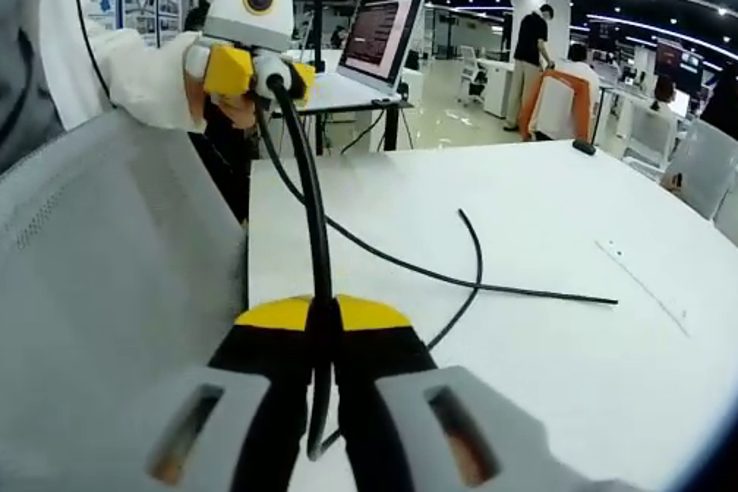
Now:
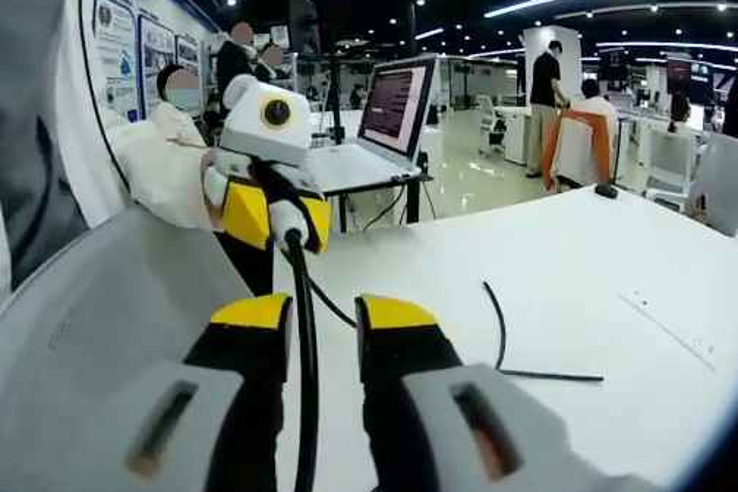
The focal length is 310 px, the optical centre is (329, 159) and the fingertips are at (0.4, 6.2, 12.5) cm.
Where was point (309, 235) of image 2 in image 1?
[292, 84]
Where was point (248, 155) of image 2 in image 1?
[230, 41]
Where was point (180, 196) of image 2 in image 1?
[160, 96]
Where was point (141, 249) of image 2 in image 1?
[117, 152]
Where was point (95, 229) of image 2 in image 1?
[72, 130]
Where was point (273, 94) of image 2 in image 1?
out of view
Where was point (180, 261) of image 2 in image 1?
[157, 166]
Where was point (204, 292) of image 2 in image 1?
[180, 201]
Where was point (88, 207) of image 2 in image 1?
[66, 111]
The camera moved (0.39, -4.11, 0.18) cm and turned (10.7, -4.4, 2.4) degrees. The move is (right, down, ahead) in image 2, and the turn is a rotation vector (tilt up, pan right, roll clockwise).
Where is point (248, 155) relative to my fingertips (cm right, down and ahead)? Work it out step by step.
Same point in image 1: (230, 41)
Lens distortion: too large to triangulate
Estimated depth ≈ 25.7 cm
Right of the camera ≈ -6.9 cm
Down from the camera ≈ -0.3 cm
Offset = (right, down, depth) - fingertips = (-6.9, -0.3, 25.7) - (0.4, 6.2, 12.5) = (-7.3, -6.5, 13.2) cm
Is that point where the fingertips would close? no
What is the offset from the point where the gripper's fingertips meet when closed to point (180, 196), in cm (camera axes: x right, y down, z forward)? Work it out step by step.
Same point in image 1: (160, 96)
Lens distortion: too large to triangulate
Estimated depth ≈ 29.2 cm
Right of the camera ≈ -15.3 cm
Down from the camera ≈ 3.8 cm
Offset = (right, down, depth) - fingertips = (-15.3, 3.8, 29.2) - (0.4, 6.2, 12.5) = (-15.7, -2.4, 16.7) cm
Is that point where the fingertips would close? no
